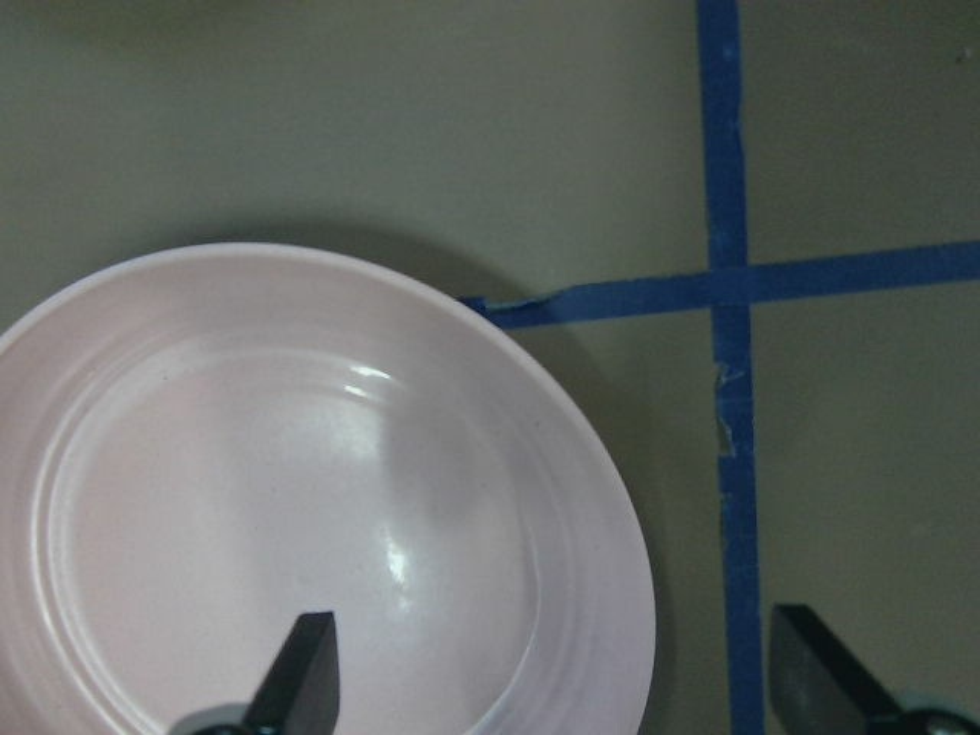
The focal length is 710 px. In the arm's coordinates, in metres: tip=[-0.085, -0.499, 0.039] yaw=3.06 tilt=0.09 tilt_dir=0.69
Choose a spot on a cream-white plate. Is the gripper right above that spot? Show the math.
Cream-white plate: at (256, 435)
Going straight down, the gripper lands at: (548, 539)
Gap right in the picture ~ -0.084 m
Gap up in the picture ~ 0.032 m
Picture right, in the arm's axes = (cos(yaw), sin(yaw)) = (cos(3.06), sin(3.06)) = (-0.997, 0.082)
Picture up, in the arm's axes = (-sin(yaw), cos(yaw)) = (-0.082, -0.997)
Move = gap right * picture right + gap up * picture up = -0.084 * (-0.997, 0.082) + 0.032 * (-0.082, -0.997) = (0.081, -0.039) m
Target = tip + move = (-0.085, -0.499) + (0.081, -0.039) = (-0.004, -0.538) m
Length of the move = sqrt(0.081**2 + (-0.039)**2) = 0.090 m
Lined up (within 0.02 m)? 0.090 >= 0.02, so no
